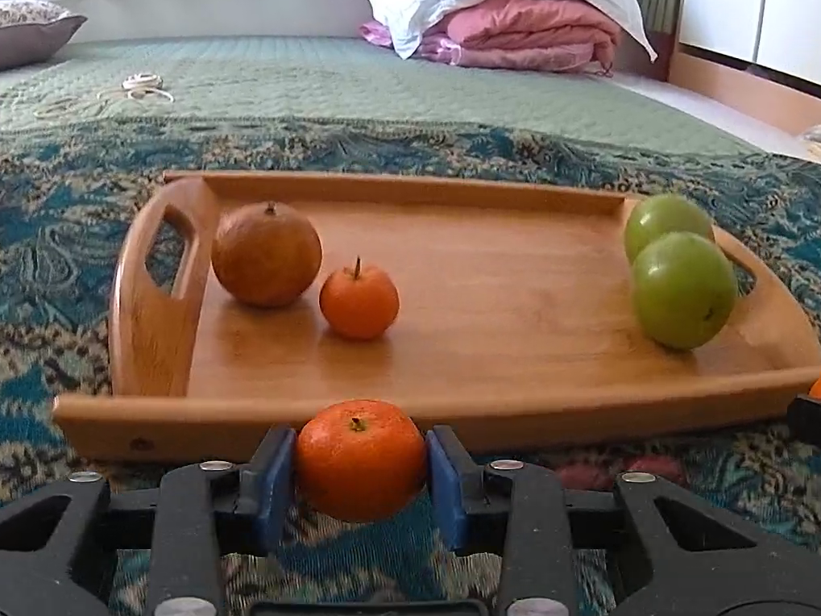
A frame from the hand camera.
**Question:** From the middle of the image, which direction, right or left, should a sideways sweep go so that it reaches the border having never met the brown round fruit seen at (266, 255)?
**Answer:** right

**Question:** Going by the picture, should the brown round fruit seen at (266, 255) be shifted left or right to make it less off-centre?
**Answer:** right

